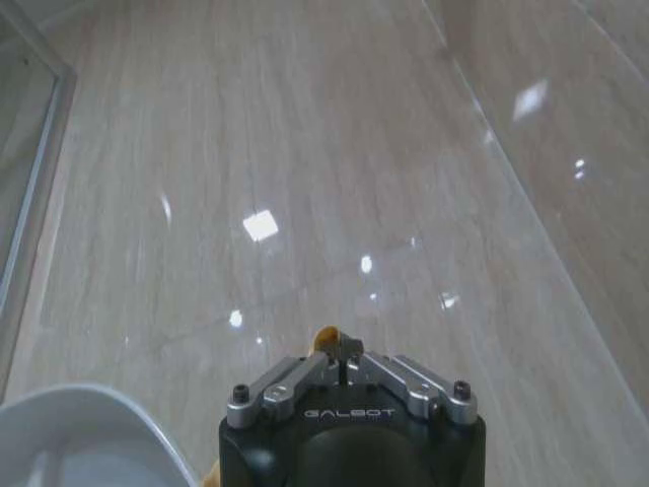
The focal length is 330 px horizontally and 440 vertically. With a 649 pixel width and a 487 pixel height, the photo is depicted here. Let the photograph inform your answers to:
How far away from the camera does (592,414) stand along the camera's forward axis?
1.706 ft

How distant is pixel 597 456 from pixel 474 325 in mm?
224

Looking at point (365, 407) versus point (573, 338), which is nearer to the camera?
point (365, 407)

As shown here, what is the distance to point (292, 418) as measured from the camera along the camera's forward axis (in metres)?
0.128

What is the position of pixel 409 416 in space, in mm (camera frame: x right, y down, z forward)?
(33, 50, 130)

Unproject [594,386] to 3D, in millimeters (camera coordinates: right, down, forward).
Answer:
(441, 169, 534)

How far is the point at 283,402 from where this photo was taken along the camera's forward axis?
5.06 inches

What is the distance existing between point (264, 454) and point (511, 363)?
0.582 m

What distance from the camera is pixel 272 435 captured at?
12.1 centimetres

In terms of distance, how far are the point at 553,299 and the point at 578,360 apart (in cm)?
8.6

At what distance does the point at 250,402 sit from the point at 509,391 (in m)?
0.563

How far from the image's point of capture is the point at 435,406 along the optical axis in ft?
0.423

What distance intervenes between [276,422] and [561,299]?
0.646 meters

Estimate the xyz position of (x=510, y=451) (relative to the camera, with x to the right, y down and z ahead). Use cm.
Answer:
(29.8, 24.7, 52.7)

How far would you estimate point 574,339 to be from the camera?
0.564 m

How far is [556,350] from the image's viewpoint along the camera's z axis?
56.4 centimetres

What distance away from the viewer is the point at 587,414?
20.52 inches

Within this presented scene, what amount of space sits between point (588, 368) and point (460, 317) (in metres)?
0.208

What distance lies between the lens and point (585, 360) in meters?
0.549
